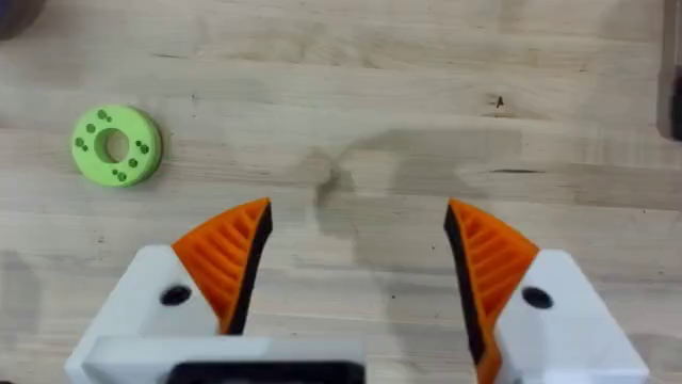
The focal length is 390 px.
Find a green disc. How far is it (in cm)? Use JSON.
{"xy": [110, 118], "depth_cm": 42.0}
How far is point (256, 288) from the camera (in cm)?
43.8
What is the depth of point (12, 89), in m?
0.433
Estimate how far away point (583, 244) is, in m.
0.434
